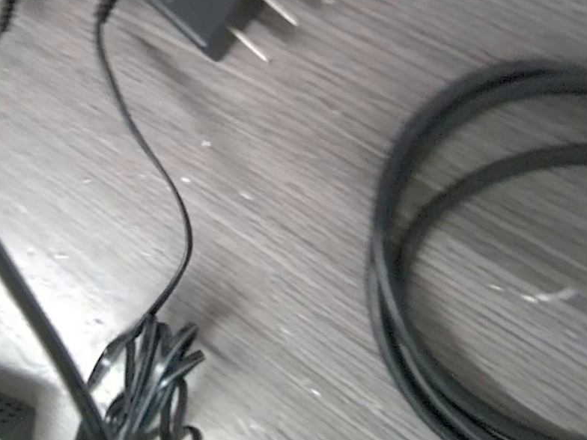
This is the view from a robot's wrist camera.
The camera sees the point at (499, 270) at a depth of 6.9 in.
The camera sees the point at (217, 391) at a depth of 7.3 in.
The camera sees the point at (195, 307) at a depth of 7.2 in.
The camera sees the point at (150, 41) at a depth of 6.8 in.
